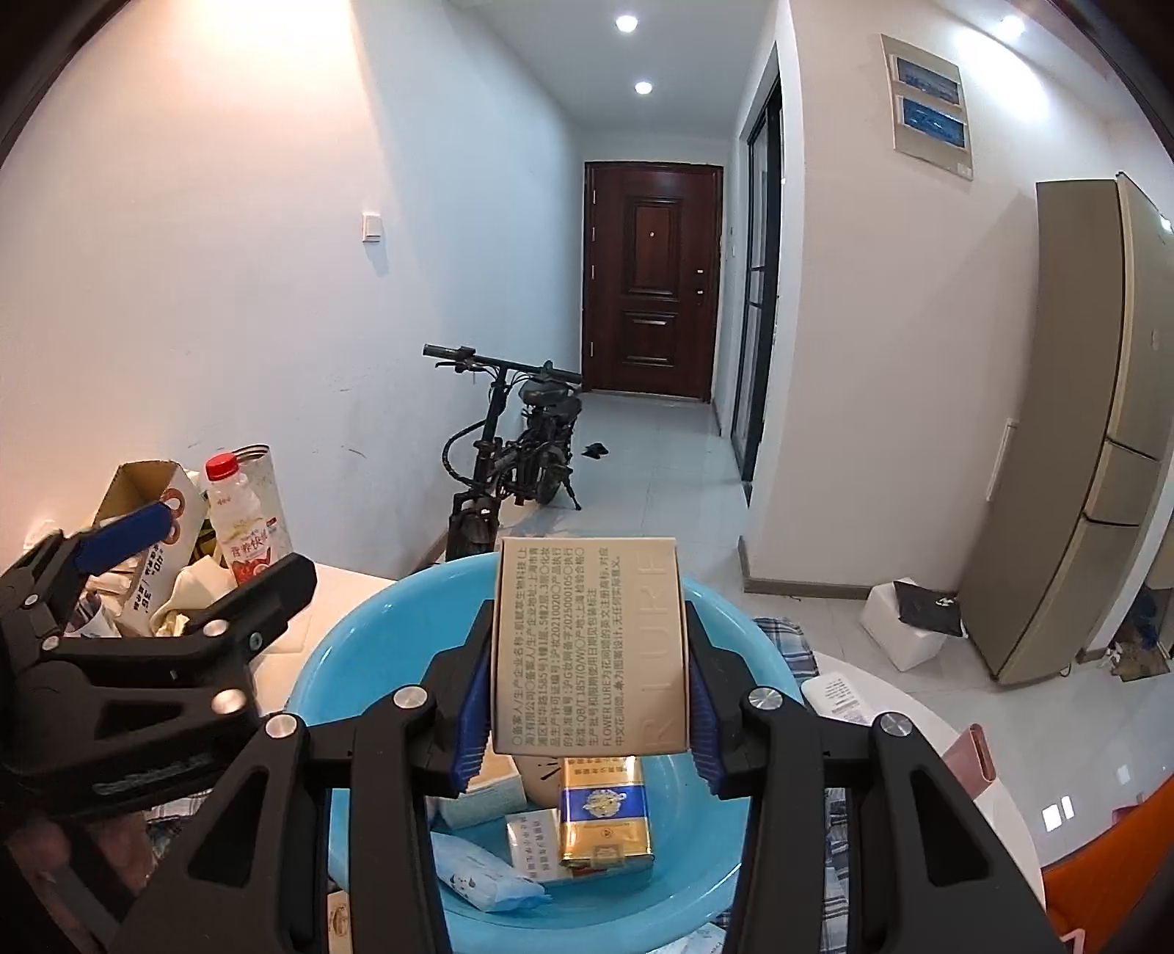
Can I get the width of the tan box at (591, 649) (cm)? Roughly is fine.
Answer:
4
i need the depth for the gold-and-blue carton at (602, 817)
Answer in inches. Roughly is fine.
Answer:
9
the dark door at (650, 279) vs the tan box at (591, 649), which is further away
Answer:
dark door
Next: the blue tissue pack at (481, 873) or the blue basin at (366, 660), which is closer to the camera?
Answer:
blue tissue pack
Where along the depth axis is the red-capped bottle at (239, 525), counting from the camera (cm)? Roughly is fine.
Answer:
37
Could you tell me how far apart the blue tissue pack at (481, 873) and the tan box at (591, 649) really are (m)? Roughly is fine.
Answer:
0.21
